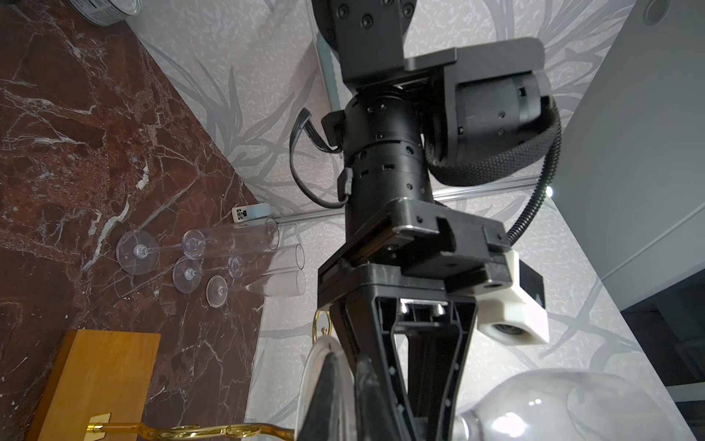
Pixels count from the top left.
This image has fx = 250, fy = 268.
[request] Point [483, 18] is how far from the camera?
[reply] approximately 19.6 inches
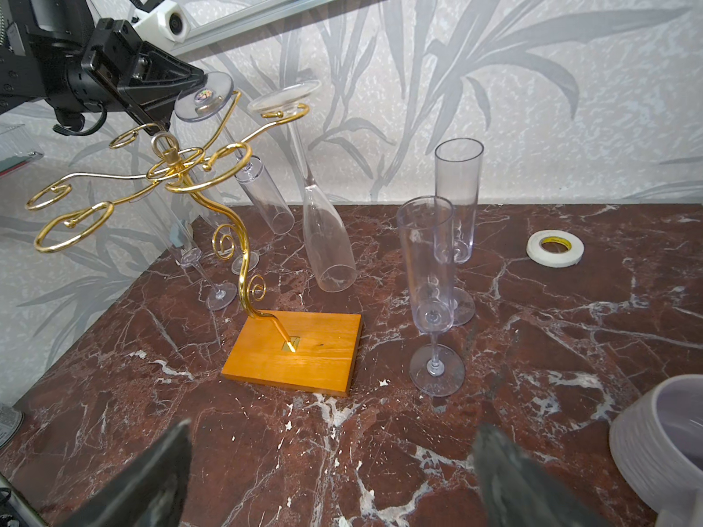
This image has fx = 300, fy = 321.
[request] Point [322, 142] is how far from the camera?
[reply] approximately 27.7 inches
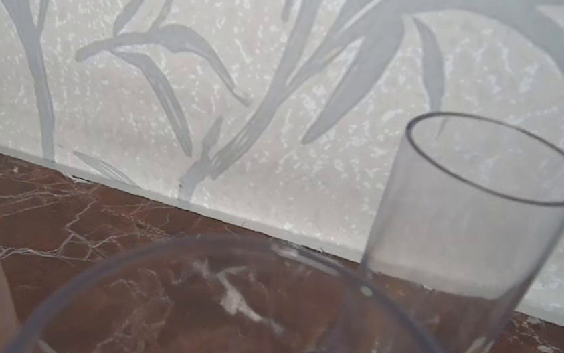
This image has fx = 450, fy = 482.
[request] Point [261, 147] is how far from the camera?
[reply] approximately 19.6 inches
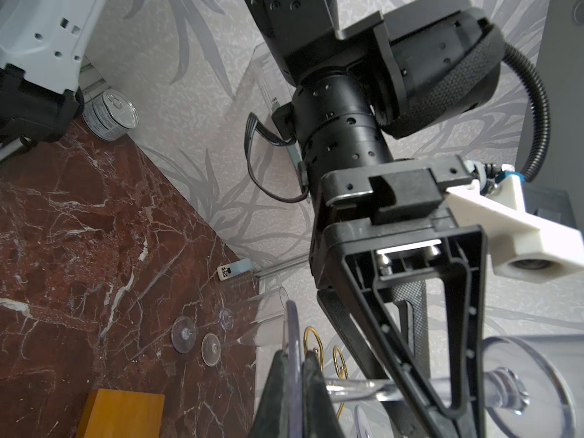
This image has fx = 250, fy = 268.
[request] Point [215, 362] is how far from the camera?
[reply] approximately 23.4 inches
